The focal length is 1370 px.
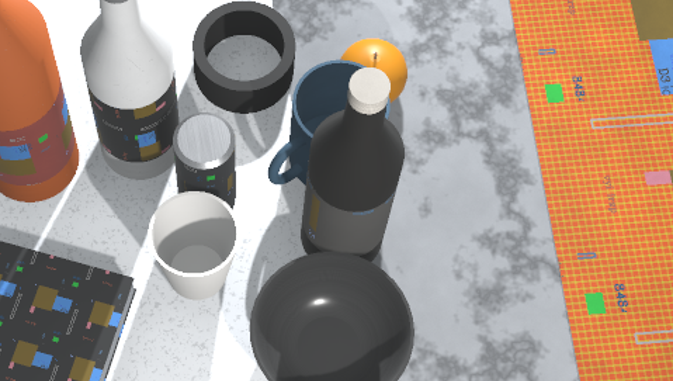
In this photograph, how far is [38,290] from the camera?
119.8cm

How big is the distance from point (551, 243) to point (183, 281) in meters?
0.349

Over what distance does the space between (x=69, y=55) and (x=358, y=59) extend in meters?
0.286

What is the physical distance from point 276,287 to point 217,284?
5.2 cm

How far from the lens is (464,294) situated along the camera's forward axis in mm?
1256

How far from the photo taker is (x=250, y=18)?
1.316 metres

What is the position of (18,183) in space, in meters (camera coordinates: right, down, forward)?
(-0.285, -0.006, 1.221)

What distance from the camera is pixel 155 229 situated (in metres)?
1.169

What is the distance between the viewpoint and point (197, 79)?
1.308 meters

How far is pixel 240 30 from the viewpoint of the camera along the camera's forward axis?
52.63 inches

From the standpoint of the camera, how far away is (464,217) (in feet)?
4.219

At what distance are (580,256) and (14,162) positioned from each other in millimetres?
981

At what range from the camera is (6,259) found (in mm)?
1207

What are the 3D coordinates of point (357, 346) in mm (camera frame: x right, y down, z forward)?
(19, 138, 1226)
